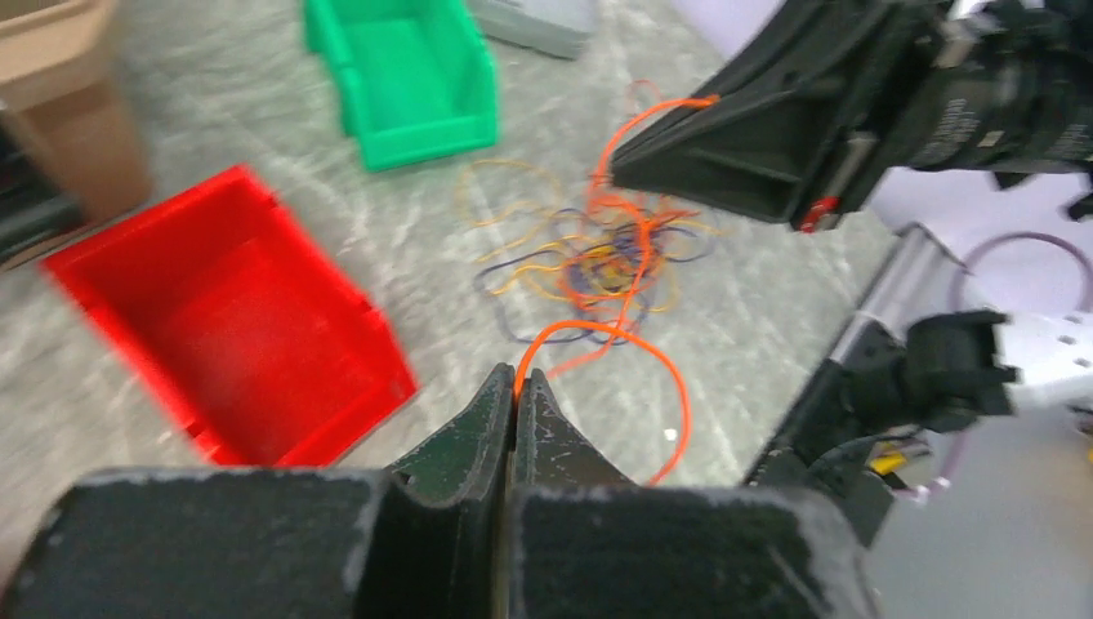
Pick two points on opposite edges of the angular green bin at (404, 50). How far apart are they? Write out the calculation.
Physical span ≈ 12.2 cm
Edges: (337, 86), (488, 53)
Span in the image = √((488 − 337)² + (86 − 53)²) = 155 px
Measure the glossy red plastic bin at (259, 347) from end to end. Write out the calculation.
Physical span ≈ 18.2 cm
Edges: (146, 212), (347, 449)
Span in the image = √((347 − 146)² + (449 − 212)²) = 311 px
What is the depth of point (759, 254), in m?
0.585
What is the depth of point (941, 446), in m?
0.568
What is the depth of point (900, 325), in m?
0.616
